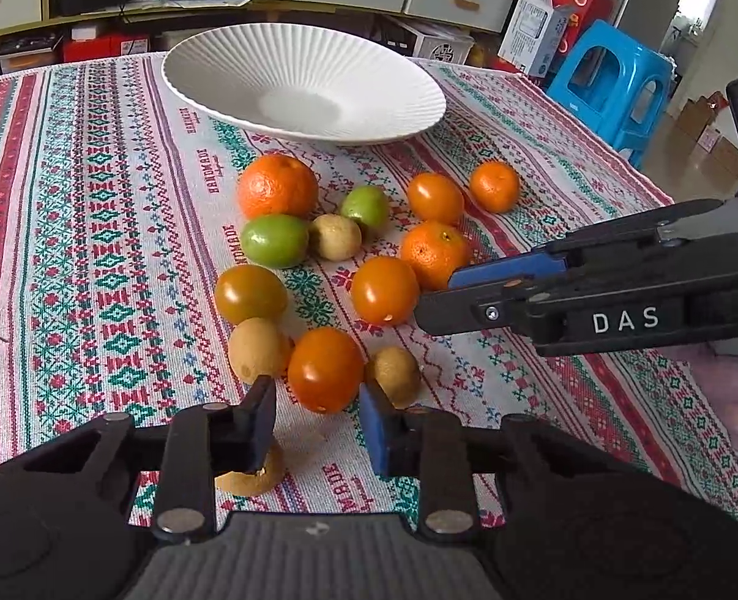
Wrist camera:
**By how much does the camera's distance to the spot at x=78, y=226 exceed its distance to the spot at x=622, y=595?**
Just about 16.3 centimeters.

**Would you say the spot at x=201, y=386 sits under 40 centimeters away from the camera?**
yep

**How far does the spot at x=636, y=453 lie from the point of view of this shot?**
The depth is 21.1 centimeters.

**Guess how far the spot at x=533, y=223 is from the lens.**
About 32.7 centimeters.

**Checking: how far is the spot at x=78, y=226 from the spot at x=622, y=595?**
Around 26.0 centimeters.

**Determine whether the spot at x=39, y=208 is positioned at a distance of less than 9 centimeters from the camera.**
nope

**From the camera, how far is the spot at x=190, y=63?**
28.8 centimeters.

